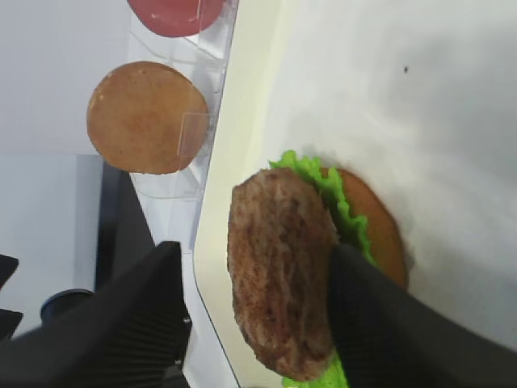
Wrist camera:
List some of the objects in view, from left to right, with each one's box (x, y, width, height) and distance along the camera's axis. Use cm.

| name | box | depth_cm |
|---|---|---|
| brown burger bun | [87, 61, 121, 113] | 32.3 |
| clear plastic tray | [128, 0, 110, 202] | 35.1 |
| red tomato slice | [128, 0, 97, 37] | 30.2 |
| beige cutting board | [195, 0, 322, 387] | 15.5 |
| green lettuce leaf | [270, 150, 107, 238] | 15.8 |
| brown burger bun | [338, 169, 70, 120] | 15.6 |

